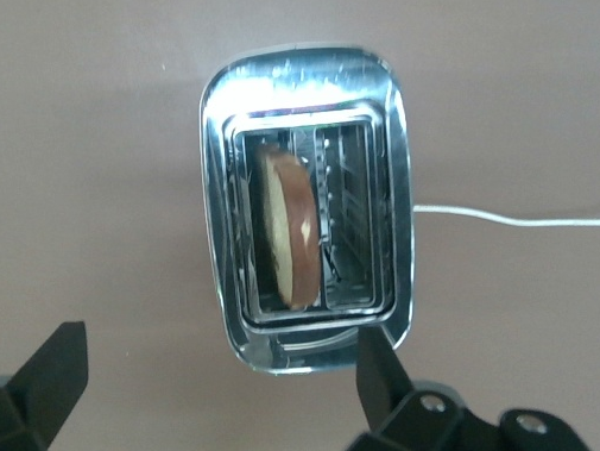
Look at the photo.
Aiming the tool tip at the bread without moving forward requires 3.4 cm to the right and 0.7 cm up.
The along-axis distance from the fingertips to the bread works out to 12.9 cm.
